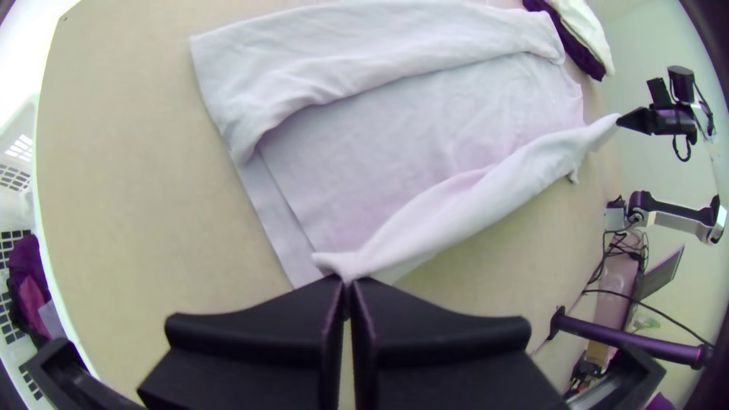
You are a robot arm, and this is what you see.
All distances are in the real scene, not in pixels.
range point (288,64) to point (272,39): 3.4 centimetres.
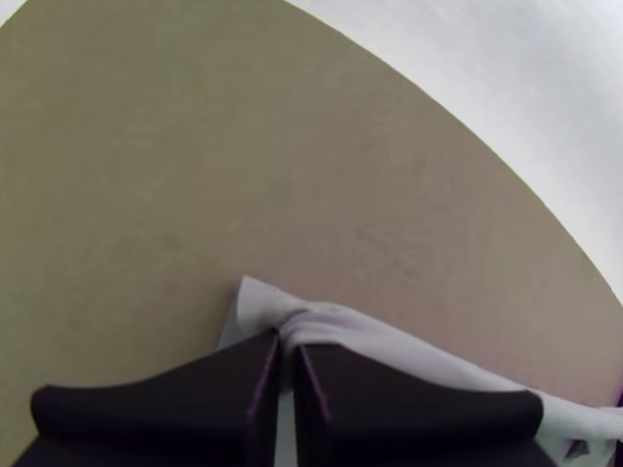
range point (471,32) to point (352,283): 22.7 centimetres.
